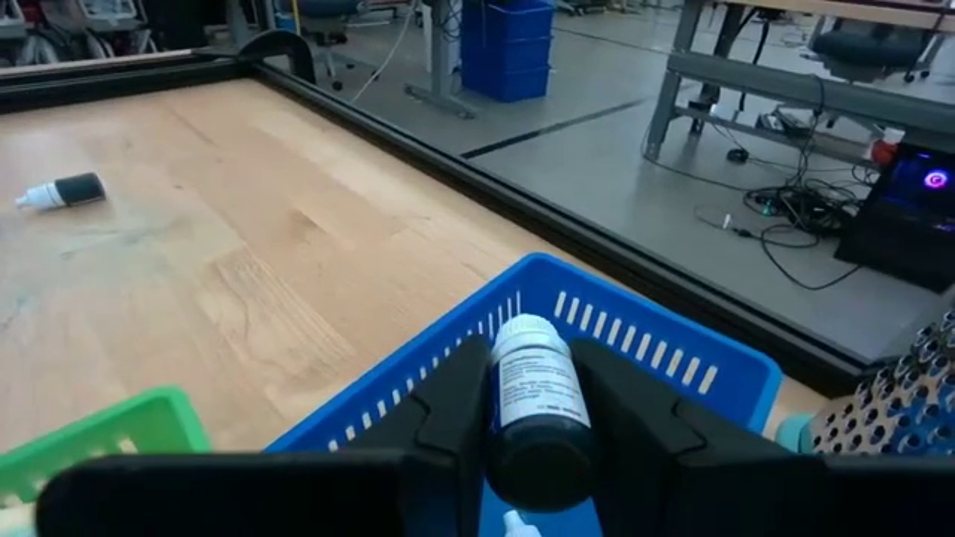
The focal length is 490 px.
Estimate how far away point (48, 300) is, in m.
0.269
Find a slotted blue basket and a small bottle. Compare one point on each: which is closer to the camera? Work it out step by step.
Slotted blue basket: pixel (714, 370), depth ≈ 19.6 cm
Small bottle: pixel (542, 442), depth ≈ 7.2 cm
Comparison: 7.2 < 19.6
Closer: small bottle
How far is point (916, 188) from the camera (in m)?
1.752
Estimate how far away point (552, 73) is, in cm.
390.2
